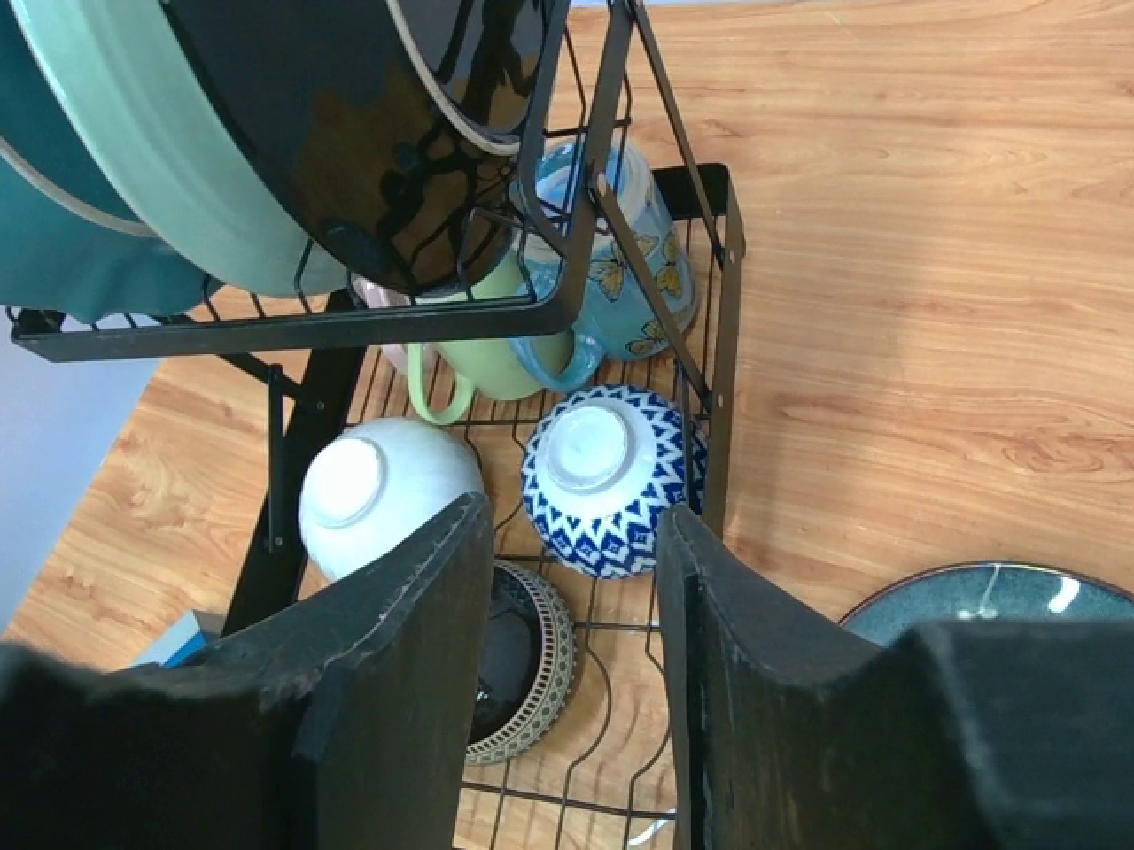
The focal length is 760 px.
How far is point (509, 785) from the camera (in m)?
0.41
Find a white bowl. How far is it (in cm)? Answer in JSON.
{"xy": [392, 470], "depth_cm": 43.9}
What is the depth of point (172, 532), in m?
0.59
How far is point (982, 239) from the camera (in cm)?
46.5
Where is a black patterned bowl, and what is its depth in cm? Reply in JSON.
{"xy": [528, 633], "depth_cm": 39.7}
